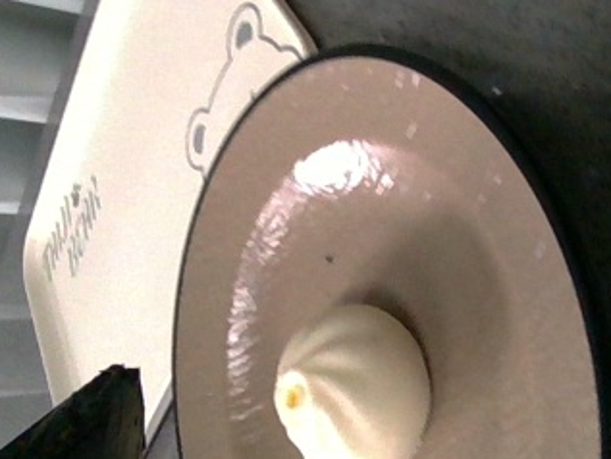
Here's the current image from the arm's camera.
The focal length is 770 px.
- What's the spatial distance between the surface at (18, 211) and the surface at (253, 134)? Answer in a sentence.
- The distance of the surface at (18, 211) from the surface at (253, 134) is about 0.492 m.
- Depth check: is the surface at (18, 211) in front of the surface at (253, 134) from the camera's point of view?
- no
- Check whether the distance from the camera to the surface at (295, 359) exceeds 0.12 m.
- yes
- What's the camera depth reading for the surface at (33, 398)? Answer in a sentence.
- The camera's distance to the surface at (33, 398) comes out to 0.678 m.
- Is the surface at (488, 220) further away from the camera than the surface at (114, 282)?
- no
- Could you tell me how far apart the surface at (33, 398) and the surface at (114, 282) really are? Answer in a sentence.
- distance from the surface at (33, 398) to the surface at (114, 282) is roughly 0.218 m
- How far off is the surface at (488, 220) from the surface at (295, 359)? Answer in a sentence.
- The surface at (488, 220) lies at a distance from the surface at (295, 359) of about 0.080 m.
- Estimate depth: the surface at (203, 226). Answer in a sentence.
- From the viewpoint of this photo, the surface at (203, 226) is 0.316 m away.
